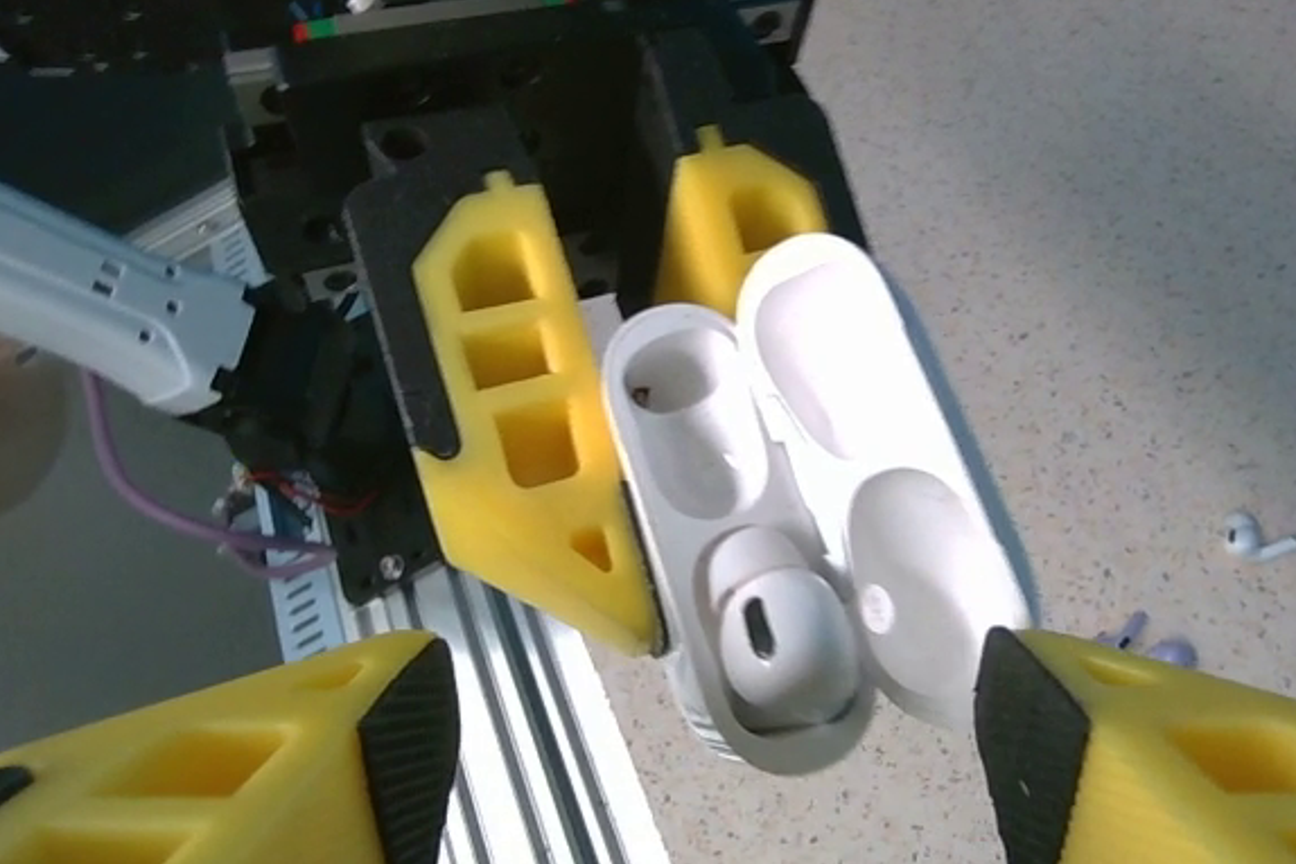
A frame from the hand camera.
### What gripper opening do I need for the tiny white earbud seen at column 786, row 639? Tell me briefly.
Best guess: 1.6 cm.

### Edge to edge, how wide is the case seen at column 782, row 436? Tell me briefly.
roughly 4.0 cm

### I'd like the distance from the camera to the case seen at column 782, row 436. Answer in a sentence.
It's roughly 11.4 cm from the lens.

### From this vantage point, how far off is the whitish earbud seen at column 1245, row 533? Tell me briefly.
About 41.5 cm.

